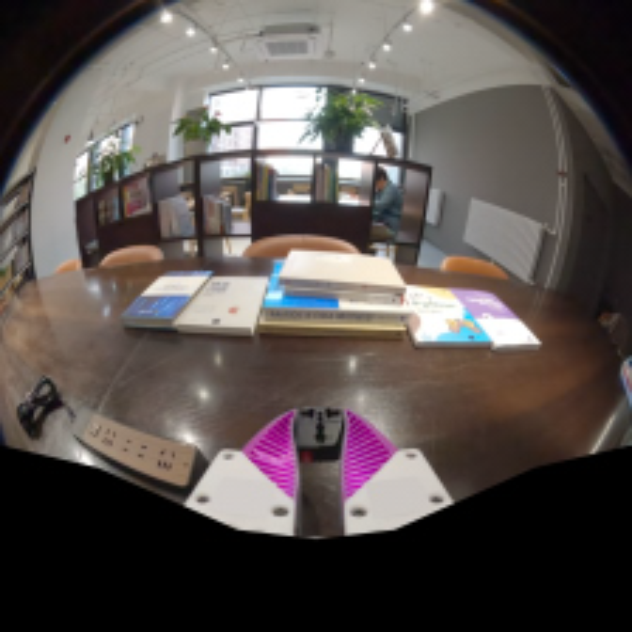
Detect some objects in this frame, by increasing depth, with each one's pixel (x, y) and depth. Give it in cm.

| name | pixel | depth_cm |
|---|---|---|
| book | [275, 328] | 43.8 |
| book | [277, 303] | 44.1 |
| book | [159, 306] | 45.0 |
| book | [506, 331] | 47.0 |
| book | [303, 269] | 48.2 |
| book | [224, 306] | 48.7 |
| book | [438, 320] | 50.3 |
| brown chair | [134, 255] | 81.2 |
| brown chair | [275, 246] | 84.2 |
| brown chair | [475, 266] | 88.8 |
| green potted plant | [337, 117] | 121.8 |
| green potted plant | [201, 128] | 135.0 |
| book | [136, 201] | 148.5 |
| white radiator | [509, 238] | 220.5 |
| white radiator | [435, 198] | 408.9 |

